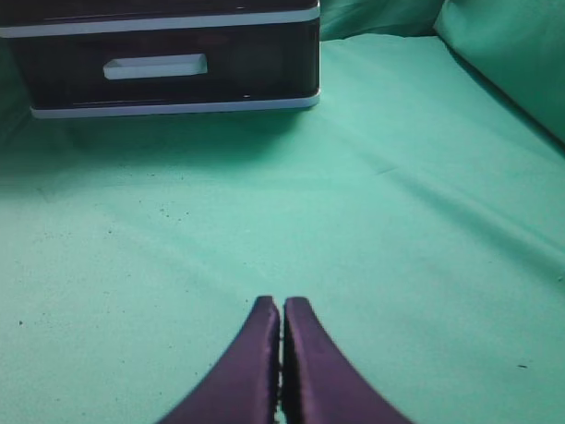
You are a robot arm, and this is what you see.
Work out how far point (14, 181) is from the camera's viewpoint. Answer: 409 mm
Work out how far point (450, 36) is from the camera's viewpoint. Answer: 584 mm
Work out how far point (322, 141) is from the camera's viewpoint. Answer: 427 mm
